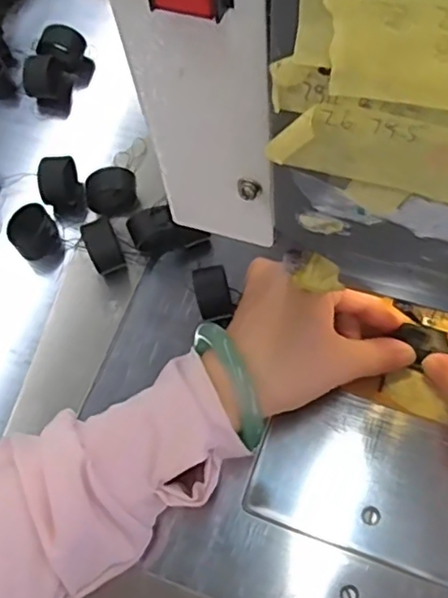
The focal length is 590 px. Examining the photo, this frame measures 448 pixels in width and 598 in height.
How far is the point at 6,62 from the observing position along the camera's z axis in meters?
0.466

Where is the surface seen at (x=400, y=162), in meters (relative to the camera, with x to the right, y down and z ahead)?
(0.046, -0.035, 0.159)

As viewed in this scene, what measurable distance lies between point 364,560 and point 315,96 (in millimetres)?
231

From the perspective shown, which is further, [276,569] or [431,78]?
[276,569]

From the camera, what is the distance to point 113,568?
11.01 inches

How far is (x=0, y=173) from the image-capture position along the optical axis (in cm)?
41.7

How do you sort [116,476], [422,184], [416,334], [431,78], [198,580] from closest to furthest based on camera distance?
[431,78], [422,184], [116,476], [198,580], [416,334]

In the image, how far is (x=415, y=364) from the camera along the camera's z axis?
0.326m

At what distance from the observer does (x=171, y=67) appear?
0.558 feet

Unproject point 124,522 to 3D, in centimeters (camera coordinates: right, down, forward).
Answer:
(-4.7, 10.4, 26.8)

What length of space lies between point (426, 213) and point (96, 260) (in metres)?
0.232

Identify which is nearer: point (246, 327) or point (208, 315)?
point (246, 327)

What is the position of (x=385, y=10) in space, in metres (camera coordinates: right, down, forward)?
(0.034, -0.060, 0.130)

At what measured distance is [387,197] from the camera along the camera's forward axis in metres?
0.173

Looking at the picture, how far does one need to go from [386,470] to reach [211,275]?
14.4cm

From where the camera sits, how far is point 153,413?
0.894ft

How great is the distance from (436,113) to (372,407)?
0.669 feet

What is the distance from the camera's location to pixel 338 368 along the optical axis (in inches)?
11.61

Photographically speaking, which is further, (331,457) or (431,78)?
(331,457)

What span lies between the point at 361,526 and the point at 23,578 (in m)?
0.168

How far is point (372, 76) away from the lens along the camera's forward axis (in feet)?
0.465

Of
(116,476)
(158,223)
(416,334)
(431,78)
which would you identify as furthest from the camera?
(158,223)

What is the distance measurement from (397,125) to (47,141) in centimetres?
34.0
